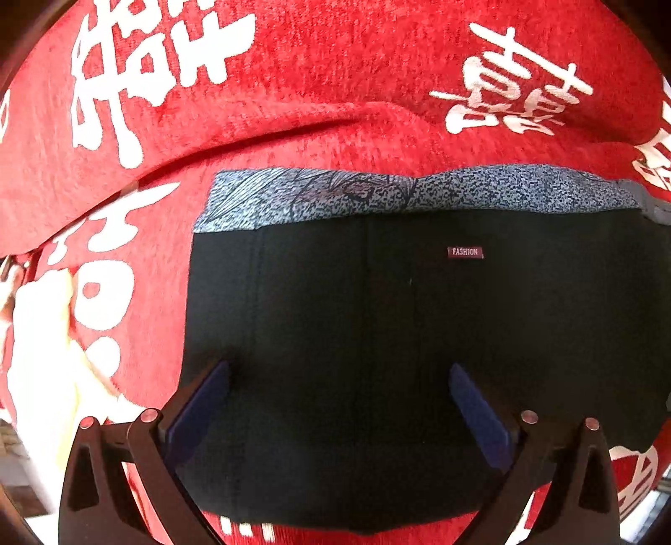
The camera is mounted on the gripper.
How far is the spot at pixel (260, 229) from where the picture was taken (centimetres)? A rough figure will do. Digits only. 14
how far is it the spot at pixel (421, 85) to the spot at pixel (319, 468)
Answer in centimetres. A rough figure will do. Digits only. 28
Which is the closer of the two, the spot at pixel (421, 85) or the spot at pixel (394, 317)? spot at pixel (394, 317)
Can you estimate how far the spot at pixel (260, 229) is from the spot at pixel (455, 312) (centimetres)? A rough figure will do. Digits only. 11
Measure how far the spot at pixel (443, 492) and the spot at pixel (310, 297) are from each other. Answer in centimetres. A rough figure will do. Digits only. 12
